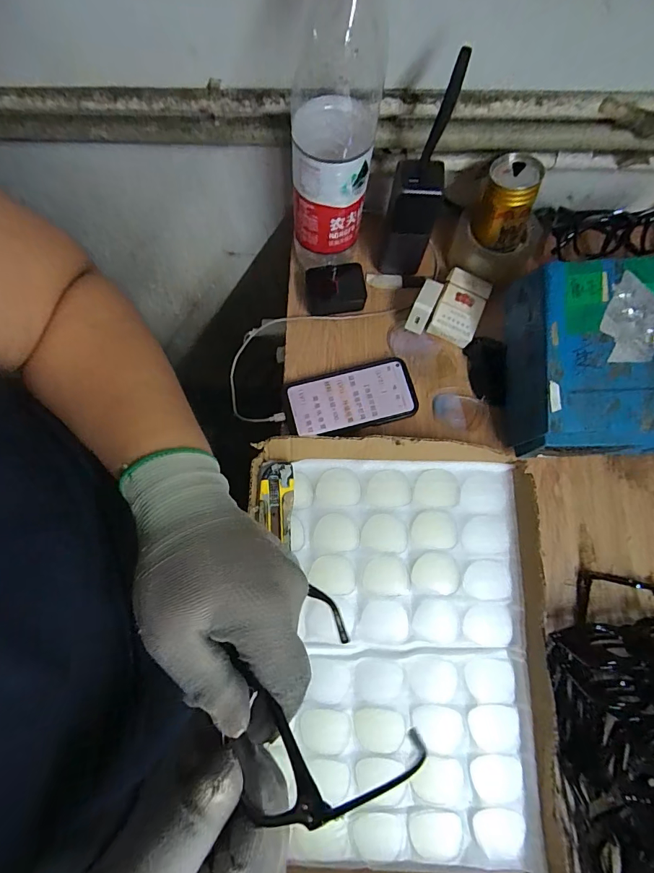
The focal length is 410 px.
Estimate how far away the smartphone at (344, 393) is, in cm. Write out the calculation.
Edges: (287, 416), (413, 384)
Actual size across the line of sight ≈ 16.6 cm
Size in the image = √((413 − 287)² + (416 − 384)²) = 130 px
Distance = focal length × actual size / size in the image = 410 × 16.6 / 130 = 52.4 cm
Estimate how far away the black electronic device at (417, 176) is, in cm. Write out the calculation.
Edges: (461, 48), (410, 275)
Actual size across the line of sight ≈ 27.0 cm
Size in the image = √((461 − 410)² + (275 − 48)²) = 233 px
Distance = focal length × actual size / size in the image = 410 × 27.0 / 233 = 47.5 cm
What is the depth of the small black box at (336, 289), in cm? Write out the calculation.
Edges: (304, 290), (367, 290)
Actual size across the line of sight ≈ 8.3 cm
Size in the image = 367 − 304 = 63 px
Distance = focal length × actual size / size in the image = 410 × 8.3 / 63 = 54.0 cm
